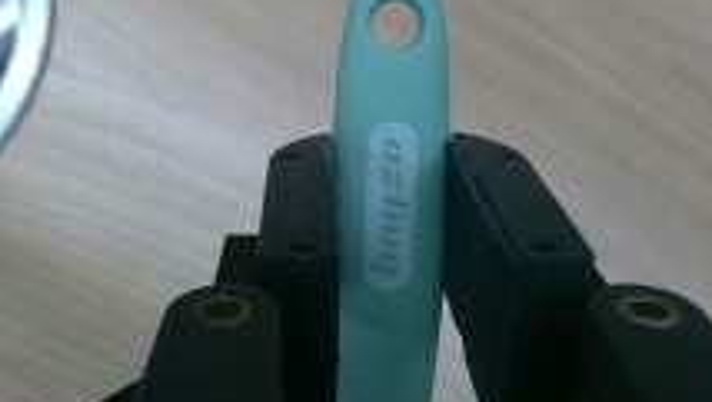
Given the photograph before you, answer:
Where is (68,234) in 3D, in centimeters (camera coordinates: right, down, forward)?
(-8.6, 1.0, 21.5)

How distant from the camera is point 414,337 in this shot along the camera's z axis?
0.336ft

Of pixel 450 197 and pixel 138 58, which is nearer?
pixel 450 197

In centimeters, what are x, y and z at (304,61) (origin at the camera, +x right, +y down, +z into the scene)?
(-1.7, -4.5, 22.8)

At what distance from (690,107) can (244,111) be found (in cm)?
14.1

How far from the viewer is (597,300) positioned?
73 mm

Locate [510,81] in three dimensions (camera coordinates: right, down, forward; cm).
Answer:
(4.9, -3.8, 22.9)

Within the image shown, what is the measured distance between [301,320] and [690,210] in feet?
0.600

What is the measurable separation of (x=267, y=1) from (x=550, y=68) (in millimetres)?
93

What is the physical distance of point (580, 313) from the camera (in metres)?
0.076

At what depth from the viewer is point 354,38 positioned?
9.6 centimetres

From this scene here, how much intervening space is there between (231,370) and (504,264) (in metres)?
0.032

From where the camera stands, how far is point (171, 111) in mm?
223

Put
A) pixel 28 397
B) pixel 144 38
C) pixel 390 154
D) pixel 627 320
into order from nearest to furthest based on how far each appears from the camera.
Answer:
pixel 627 320 → pixel 390 154 → pixel 28 397 → pixel 144 38

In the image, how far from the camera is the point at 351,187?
0.099m

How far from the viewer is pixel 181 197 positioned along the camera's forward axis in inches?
8.59

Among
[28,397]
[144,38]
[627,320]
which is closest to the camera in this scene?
[627,320]

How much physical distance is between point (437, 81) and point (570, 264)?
3.3cm

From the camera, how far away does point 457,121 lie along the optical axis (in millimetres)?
226

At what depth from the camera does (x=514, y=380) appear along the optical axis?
0.258 ft

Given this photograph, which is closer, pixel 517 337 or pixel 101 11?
pixel 517 337

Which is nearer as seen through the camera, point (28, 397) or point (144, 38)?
point (28, 397)
